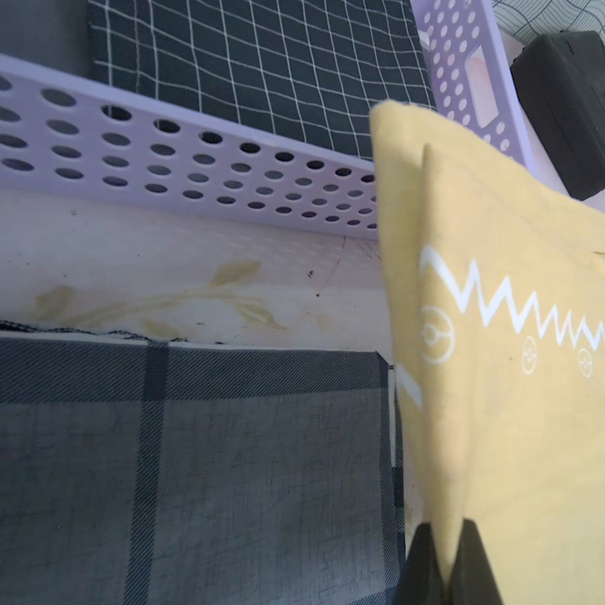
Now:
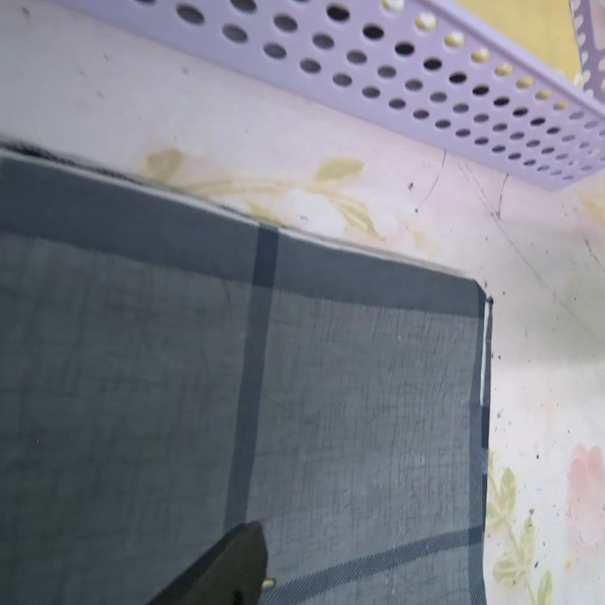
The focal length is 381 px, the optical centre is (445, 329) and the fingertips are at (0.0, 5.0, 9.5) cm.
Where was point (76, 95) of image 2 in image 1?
out of view
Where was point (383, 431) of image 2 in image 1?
[290, 511]
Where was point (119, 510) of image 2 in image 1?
out of view
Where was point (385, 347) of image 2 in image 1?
[286, 432]
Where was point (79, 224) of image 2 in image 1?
out of view
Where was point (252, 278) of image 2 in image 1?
[142, 394]
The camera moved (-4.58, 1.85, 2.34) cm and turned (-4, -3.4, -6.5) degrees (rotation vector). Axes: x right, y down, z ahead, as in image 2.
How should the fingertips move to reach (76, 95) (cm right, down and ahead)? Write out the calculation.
Same point in image 1: out of view, so can't triangulate
Estimated depth ~ 13.4 cm
Right of the camera ~ -13.0 cm
Down from the camera ~ -7.7 cm
From the fingertips = (right, down, depth) - fingertips = (-13.0, -7.7, 13.4) - (0.0, 5.0, 9.5) = (-13.0, -12.7, 3.9) cm
Between the fingers? no
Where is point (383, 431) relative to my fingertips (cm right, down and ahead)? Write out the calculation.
Same point in image 1: (290, 511)
Lens distortion: small
Corrected for the turn = (290, 511) rotated by (4, 3.4, 6.5) degrees = (303, 459)
Parallax in x = 303 - 383 = -80 px
Pixels from centre = 303 - 445 = -142 px
Depth = (focal length * move right - pixels from centre * move ahead) / parallax = (381 * (-4.58) - (-142) * 2.34) / (-80) = (-1744.98 - (-332.28)) / (-80) = -1412.7 / (-80) = 17.7 cm
Right of the camera ~ -2.9 cm
Down from the camera ~ 4.4 cm
From the fingertips = (right, down, depth) - fingertips = (-2.9, 4.4, 17.7) - (0.0, 5.0, 9.5) = (-2.9, -0.6, 8.2) cm
Between the fingers? no
